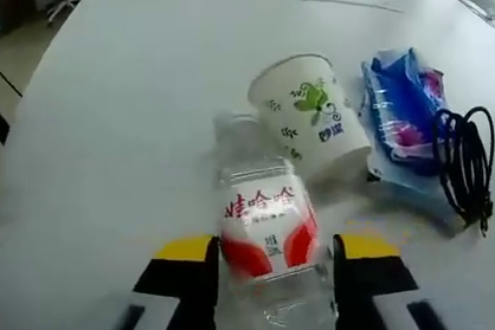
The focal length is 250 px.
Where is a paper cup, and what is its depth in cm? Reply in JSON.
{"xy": [304, 116], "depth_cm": 16.0}
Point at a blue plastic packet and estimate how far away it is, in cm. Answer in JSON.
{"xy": [403, 112], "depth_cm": 22.2}
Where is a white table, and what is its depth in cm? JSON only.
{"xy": [127, 83], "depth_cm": 22.6}
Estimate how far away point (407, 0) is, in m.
0.62
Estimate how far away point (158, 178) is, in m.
0.17
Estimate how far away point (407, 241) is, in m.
0.16
